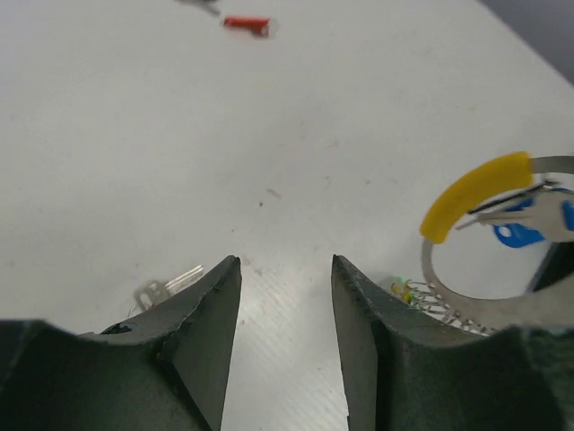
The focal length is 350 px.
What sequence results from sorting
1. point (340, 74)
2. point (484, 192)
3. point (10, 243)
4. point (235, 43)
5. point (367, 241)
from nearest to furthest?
point (484, 192) < point (10, 243) < point (367, 241) < point (235, 43) < point (340, 74)

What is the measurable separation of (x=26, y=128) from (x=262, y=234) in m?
0.206

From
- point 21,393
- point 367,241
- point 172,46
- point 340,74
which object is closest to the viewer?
point 21,393

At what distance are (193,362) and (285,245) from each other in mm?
224

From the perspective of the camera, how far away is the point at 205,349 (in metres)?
0.086

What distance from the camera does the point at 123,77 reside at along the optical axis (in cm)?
31.8

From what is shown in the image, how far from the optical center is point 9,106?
28.0cm

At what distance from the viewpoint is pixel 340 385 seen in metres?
0.266

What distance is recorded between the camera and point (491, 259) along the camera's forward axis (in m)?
0.353

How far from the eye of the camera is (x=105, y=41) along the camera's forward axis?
1.073 feet

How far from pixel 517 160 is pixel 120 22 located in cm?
36.4

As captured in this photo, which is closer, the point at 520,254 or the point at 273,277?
the point at 273,277

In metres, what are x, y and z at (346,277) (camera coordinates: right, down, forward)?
(0.019, 0.019, 0.115)

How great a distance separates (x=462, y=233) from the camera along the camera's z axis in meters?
0.355

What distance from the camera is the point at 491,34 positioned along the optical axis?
0.508 metres

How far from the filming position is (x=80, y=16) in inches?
13.01

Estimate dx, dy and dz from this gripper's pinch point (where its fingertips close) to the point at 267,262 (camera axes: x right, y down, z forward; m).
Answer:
(-0.016, 0.018, 0.139)

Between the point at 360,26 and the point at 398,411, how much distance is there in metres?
0.468

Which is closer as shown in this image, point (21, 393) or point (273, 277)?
point (21, 393)

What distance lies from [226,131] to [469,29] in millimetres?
409

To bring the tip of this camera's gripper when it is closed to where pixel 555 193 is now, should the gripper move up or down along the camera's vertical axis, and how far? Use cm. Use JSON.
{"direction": "up", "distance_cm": 3.0}

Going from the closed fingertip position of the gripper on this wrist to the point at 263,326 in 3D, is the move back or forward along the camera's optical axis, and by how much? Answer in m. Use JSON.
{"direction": "forward", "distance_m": 0.119}

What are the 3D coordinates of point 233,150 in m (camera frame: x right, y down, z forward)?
(-0.049, -0.062, 0.320)

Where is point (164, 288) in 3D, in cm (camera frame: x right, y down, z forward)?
(-9.1, 5.1, 25.9)

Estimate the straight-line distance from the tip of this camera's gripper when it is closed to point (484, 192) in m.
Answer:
0.110

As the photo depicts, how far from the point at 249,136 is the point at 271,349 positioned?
18.9 cm

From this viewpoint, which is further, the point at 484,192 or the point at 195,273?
the point at 195,273
